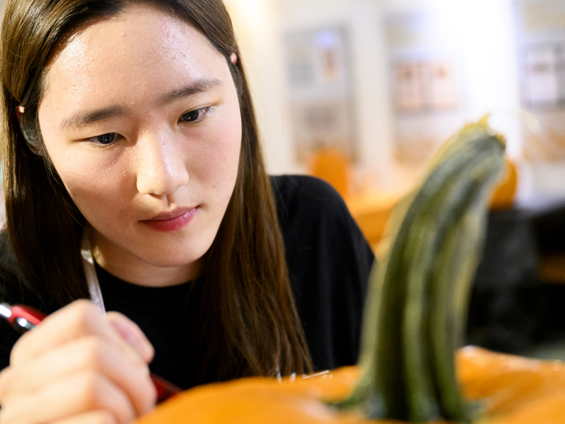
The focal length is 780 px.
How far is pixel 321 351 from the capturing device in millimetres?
1135

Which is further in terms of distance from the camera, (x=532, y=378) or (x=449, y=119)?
(x=449, y=119)

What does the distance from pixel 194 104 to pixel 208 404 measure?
43 centimetres

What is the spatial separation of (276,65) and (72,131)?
584cm

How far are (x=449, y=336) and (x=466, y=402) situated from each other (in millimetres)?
60

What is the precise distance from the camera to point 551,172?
4977 millimetres

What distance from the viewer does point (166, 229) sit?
0.78 m

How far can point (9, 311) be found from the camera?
51cm

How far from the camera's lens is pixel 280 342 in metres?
0.97

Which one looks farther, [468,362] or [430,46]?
[430,46]

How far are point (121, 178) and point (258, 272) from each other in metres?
0.32

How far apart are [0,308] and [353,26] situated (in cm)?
566

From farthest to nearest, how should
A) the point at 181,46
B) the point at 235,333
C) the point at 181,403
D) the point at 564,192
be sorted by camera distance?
the point at 564,192, the point at 235,333, the point at 181,46, the point at 181,403

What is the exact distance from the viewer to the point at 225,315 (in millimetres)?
946

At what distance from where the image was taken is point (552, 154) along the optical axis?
194 inches

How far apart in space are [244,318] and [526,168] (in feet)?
14.6

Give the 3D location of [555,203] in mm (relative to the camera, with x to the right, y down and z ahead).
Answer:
(1631, -52, 4593)

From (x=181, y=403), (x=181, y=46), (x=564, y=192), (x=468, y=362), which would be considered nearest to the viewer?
(x=181, y=403)

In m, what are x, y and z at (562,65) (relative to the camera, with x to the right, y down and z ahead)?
(1.74, -0.91, 4.78)

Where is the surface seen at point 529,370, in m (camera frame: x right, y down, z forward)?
(0.13, 0.09, 0.41)

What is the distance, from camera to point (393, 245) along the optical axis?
13.2 inches

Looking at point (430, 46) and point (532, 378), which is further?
point (430, 46)

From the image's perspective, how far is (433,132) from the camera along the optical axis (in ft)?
18.3
